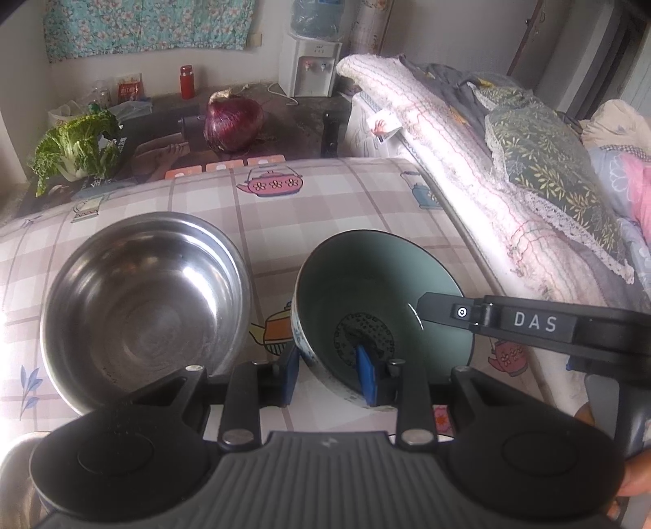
Operator: If I'm looking through this camera, how far away is the surface at <502, 233>?
Robot: Roughly 294 millimetres
Operator: Depth to the surface at <143, 87>, please.
Robot: Roughly 1288 millimetres
Operator: Let me check the distance from the surface at <502, 233> to the surface at <482, 86>.
Robot: Roughly 531 millimetres
Operator: what is distance between the surface at <133, 201> and the surface at <137, 205>
Robot: Roughly 11 millimetres
Operator: For this image, determine the depth of the surface at <176, 156>.
Robot: Roughly 415 millimetres
Operator: How far is the surface at <237, 331> from me, looking through this camera?
Robot: Roughly 176 millimetres
